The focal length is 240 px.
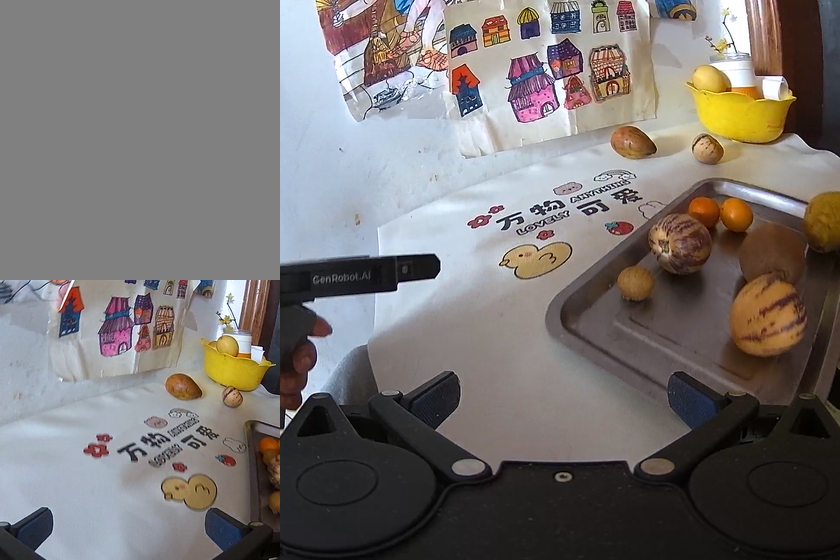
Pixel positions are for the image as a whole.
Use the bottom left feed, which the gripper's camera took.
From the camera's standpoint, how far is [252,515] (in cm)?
21.8

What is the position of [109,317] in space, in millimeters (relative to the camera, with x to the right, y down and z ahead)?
(-50, -177, 383)

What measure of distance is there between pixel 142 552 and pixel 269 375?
0.896 metres

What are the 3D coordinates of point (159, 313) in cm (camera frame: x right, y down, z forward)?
(4.2, -22.7, 47.4)

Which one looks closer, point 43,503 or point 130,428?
point 43,503

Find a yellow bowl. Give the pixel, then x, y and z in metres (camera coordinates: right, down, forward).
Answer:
[234, 370], at (0.235, -0.127, 0.557)

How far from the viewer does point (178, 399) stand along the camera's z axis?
1.575ft

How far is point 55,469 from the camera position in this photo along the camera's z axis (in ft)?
0.828

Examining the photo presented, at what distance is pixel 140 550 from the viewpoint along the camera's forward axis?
17.9cm

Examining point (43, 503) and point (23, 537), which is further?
point (43, 503)

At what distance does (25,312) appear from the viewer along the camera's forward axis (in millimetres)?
276

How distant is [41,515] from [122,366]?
372 mm

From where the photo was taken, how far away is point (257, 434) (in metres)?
0.400

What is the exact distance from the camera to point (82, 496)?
0.736 ft

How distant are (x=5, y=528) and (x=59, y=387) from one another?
0.319 metres

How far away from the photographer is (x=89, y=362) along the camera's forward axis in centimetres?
38.4

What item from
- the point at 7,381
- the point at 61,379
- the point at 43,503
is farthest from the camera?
the point at 61,379

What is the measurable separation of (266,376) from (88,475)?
863 millimetres

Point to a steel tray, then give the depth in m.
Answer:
(256, 486), 0.257 m
